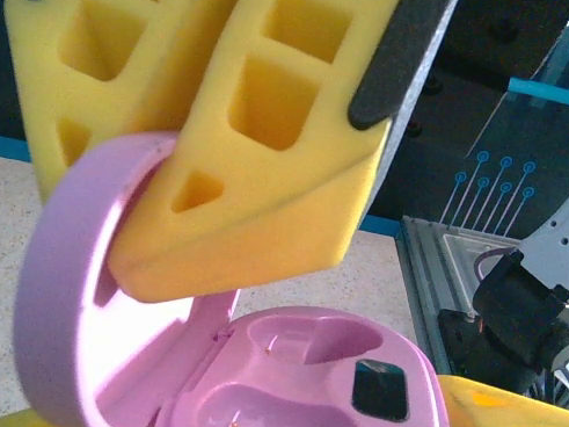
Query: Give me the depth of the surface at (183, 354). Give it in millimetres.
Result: The surface at (183, 354) sits about 78 millimetres away.
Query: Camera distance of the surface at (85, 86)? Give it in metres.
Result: Somewhere near 0.059 metres.
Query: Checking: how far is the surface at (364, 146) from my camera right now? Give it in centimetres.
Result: Its depth is about 5.3 centimetres.
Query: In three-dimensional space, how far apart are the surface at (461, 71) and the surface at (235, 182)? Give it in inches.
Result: Roughly 2.8 inches.
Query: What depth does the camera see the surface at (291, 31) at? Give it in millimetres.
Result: Roughly 62 millimetres from the viewpoint.
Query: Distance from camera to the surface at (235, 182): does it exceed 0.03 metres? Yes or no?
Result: yes
